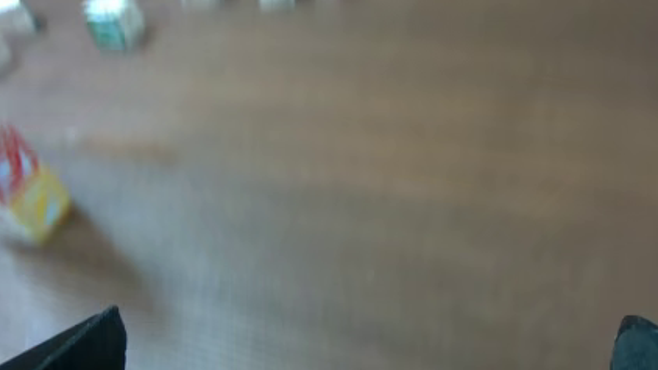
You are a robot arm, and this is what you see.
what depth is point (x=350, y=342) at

~214 millimeters

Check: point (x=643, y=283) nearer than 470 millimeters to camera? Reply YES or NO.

YES

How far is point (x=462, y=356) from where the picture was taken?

~201 millimeters

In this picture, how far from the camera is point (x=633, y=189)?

~238 millimeters

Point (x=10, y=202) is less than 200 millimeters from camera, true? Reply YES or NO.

NO

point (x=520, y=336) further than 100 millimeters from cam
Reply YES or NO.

YES

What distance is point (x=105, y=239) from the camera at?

~277 millimeters

